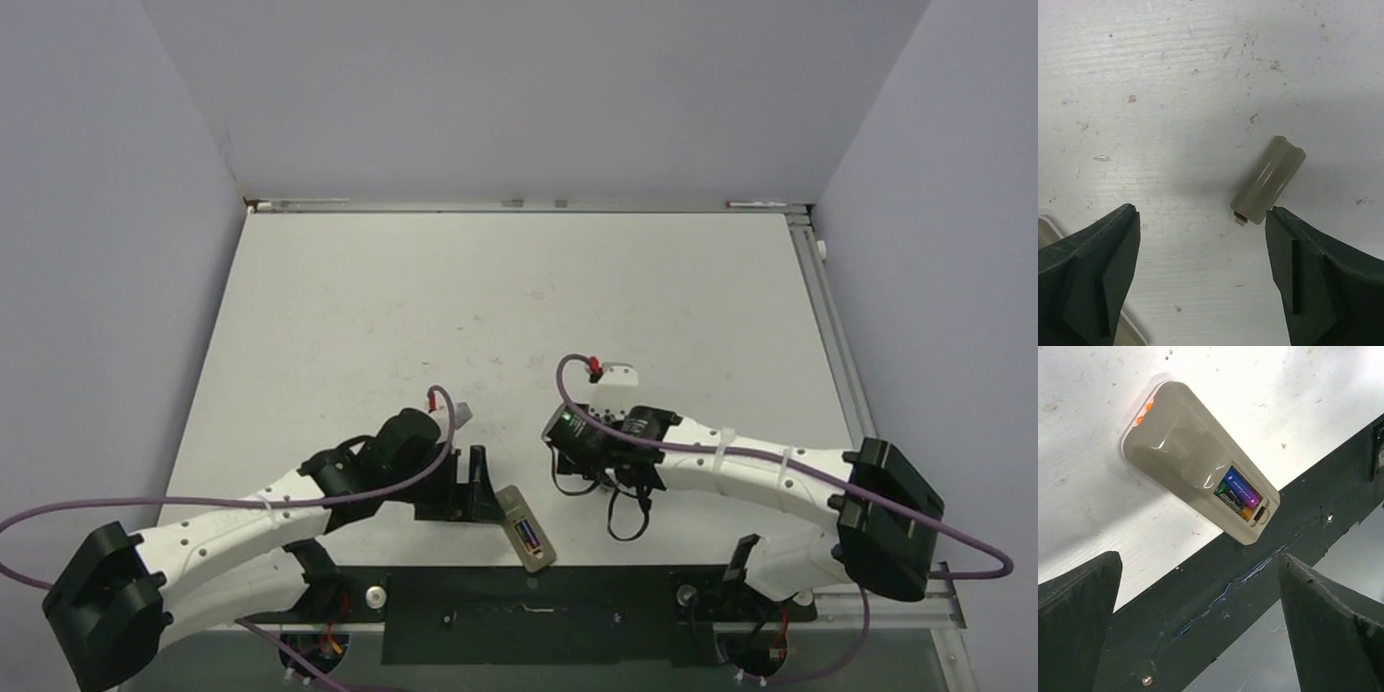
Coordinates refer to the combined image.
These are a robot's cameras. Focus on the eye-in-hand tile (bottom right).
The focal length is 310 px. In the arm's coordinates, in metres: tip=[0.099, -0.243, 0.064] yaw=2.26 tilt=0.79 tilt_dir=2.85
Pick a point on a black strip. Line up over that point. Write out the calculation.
Black strip: at (1208, 591)
Where the gripper would land: (1140, 516)
Gap right in the picture ≈ 0.054 m
Gap up in the picture ≈ -0.086 m
Picture right, in the arm's axes = (cos(yaw), sin(yaw)) = (cos(2.26), sin(2.26)) = (-0.636, 0.772)
Picture up, in the arm's axes = (-sin(yaw), cos(yaw)) = (-0.772, -0.636)
Move = gap right × picture right + gap up × picture up = 0.054 × (-0.636, 0.772) + (-0.086) × (-0.772, -0.636) = (0.032, 0.096) m
Goal = tip + move = (0.099, -0.243) + (0.032, 0.096) = (0.131, -0.147) m
Length of the move = √(0.032² + 0.096²) = 0.101 m
Lined up to begin with (within 0.02 m)? 0.101 ≥ 0.02, so no
